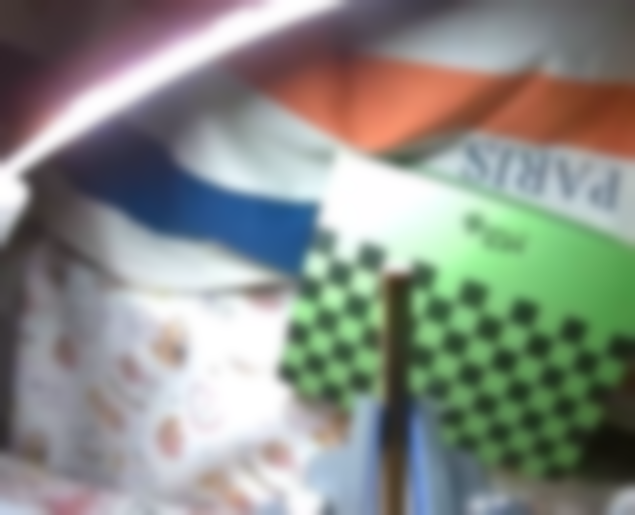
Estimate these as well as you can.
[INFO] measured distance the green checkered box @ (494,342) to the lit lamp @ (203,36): 18.4 cm.
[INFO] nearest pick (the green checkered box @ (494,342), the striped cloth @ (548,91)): The green checkered box.
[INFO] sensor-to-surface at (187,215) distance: 32.6 cm.
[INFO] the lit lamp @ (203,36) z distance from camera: 14.6 cm.
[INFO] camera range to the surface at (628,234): 29.6 cm.
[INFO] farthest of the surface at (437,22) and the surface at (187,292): The surface at (187,292).
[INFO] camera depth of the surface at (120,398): 34.9 cm.
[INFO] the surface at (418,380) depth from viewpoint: 23.8 cm.
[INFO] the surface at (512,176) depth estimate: 33.8 cm.
